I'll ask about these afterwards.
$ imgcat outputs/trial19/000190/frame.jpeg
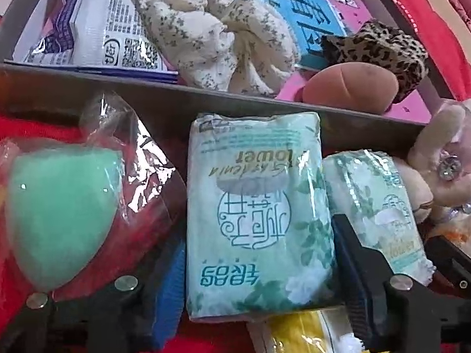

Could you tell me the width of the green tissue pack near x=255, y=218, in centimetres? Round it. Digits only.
5
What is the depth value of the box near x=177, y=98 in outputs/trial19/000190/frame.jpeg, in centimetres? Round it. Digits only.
12
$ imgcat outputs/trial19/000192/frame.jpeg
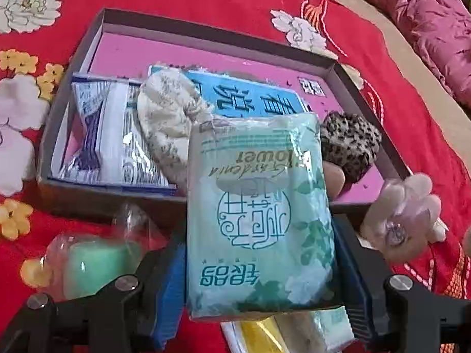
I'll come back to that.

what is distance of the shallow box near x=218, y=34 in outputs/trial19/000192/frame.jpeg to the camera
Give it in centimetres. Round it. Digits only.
34
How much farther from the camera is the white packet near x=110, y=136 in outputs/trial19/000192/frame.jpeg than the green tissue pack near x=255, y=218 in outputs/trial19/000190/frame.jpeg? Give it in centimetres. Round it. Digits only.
7
